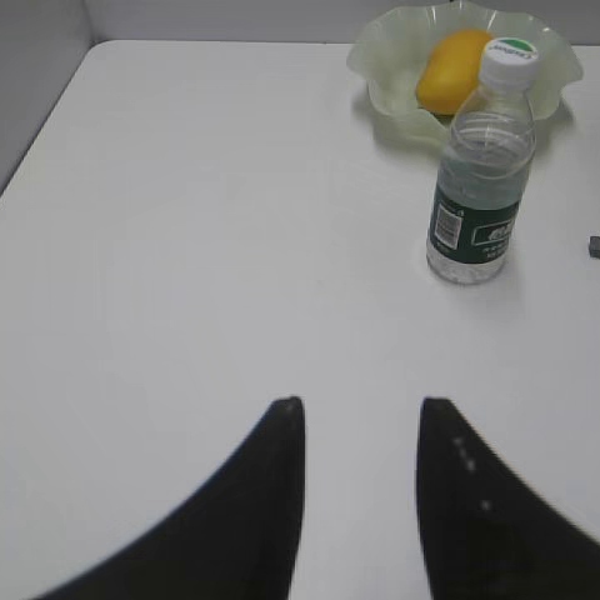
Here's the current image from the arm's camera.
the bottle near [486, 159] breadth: 5.5 cm
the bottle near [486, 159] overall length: 17.0 cm
